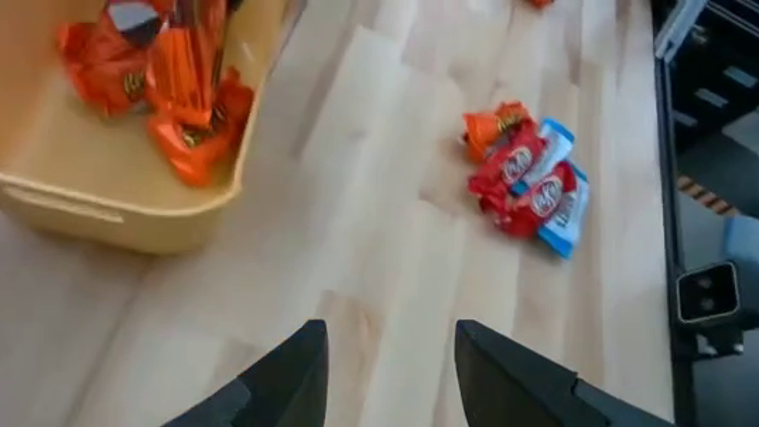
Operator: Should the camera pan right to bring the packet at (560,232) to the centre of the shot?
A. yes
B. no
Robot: A
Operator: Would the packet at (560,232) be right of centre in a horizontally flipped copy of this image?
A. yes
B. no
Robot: B
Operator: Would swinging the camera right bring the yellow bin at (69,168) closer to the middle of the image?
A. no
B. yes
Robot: A
